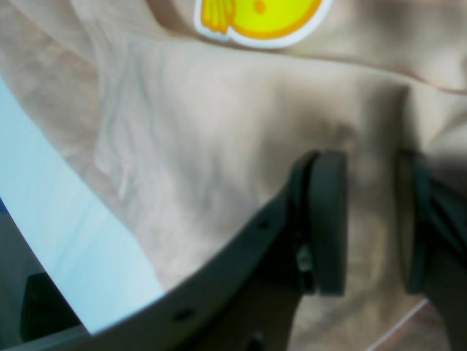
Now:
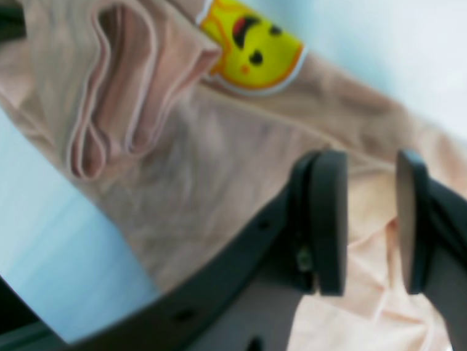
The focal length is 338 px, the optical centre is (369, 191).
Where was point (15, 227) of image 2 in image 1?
[56, 217]
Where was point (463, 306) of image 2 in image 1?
on the gripper
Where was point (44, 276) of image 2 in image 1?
[85, 270]
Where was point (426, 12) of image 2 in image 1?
out of view
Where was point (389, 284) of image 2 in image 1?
out of view
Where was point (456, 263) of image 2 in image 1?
on the gripper
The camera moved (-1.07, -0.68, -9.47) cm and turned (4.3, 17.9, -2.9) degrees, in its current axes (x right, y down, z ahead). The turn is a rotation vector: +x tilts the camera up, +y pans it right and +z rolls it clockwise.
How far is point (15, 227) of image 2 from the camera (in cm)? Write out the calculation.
Match in image 1: (56, 217)
Lens distortion: too large to triangulate
Depth by eye ≈ 24.1 cm
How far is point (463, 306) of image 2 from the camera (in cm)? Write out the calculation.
Match in image 1: it moves with the camera, so can't triangulate
Depth by eye ≈ 7.7 cm
